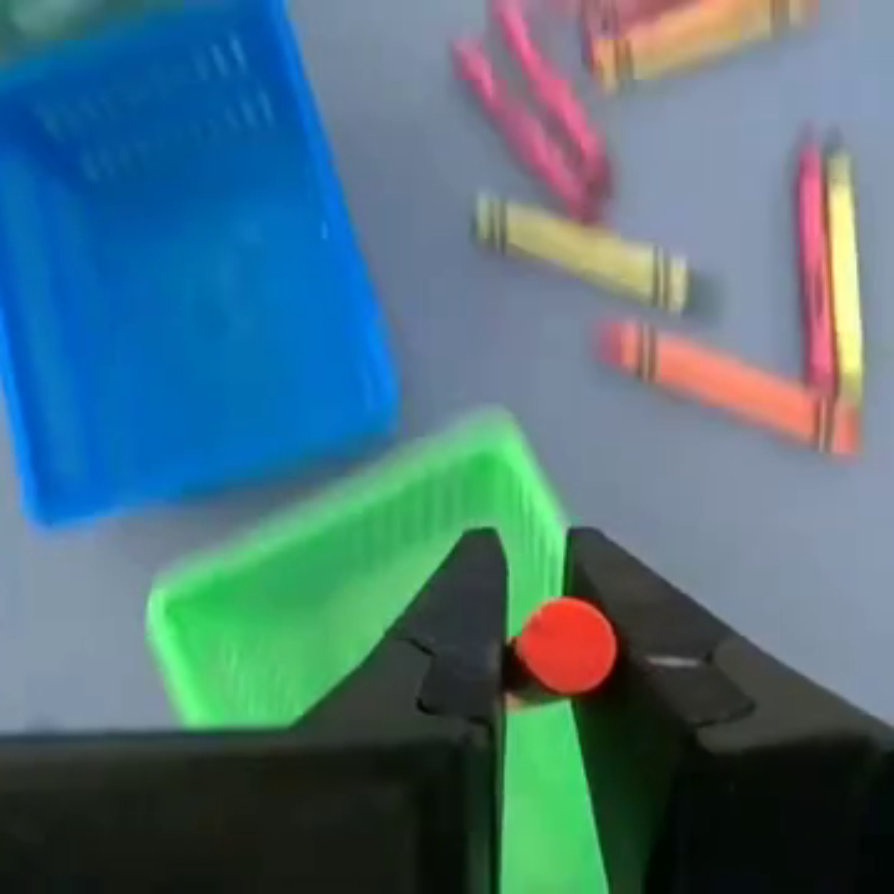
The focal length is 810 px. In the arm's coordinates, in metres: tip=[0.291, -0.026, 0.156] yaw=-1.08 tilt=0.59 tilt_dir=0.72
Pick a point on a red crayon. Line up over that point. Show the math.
Red crayon: pixel (564, 649)
Spot straight below the gripper: (565, 604)
Error right in the picture ≈ 0.005 m
Error up in the picture ≈ -0.008 m
Picture right, in the arm's axes = (cos(yaw), sin(yaw)) = (cos(-1.08), sin(-1.08)) = (0.471, -0.882)
Picture up, in the arm's axes = (-sin(yaw), cos(yaw)) = (0.882, 0.471)
Move = error right × picture right + error up × picture up = 0.005 × (0.471, -0.882) + (-0.008) × (0.882, 0.471) = (-0.005, -0.008) m
Goal = tip + move = (0.291, -0.026) + (-0.005, -0.008) = (0.286, -0.034) m
Length of the move = √((-0.005)² + (-0.008)²) = 0.009 m
Lined up before moving (within 0.02 m)? 0.009 < 0.02, so yes
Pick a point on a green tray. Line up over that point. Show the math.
Green tray: pixel (363, 597)
Spot straight below the gripper: (565, 604)
Error right in the picture ≈ -0.067 m
Error up in the picture ≈ 0.002 m
Picture right, in the arm's axes = (cos(yaw), sin(yaw)) = (cos(-1.08), sin(-1.08)) = (0.471, -0.882)
Picture up, in the arm's axes = (-sin(yaw), cos(yaw)) = (0.882, 0.471)
Move = error right × picture right + error up × picture up = -0.067 × (0.471, -0.882) + 0.002 × (0.882, 0.471) = (-0.030, 0.060) m
Goal = tip + move = (0.291, -0.026) + (-0.030, 0.060) = (0.261, 0.034) m
Length of the move = √((-0.030)² + 0.060²) = 0.067 m
Lined up before moving (within 0.02 m)? 0.067 ≥ 0.02, so no
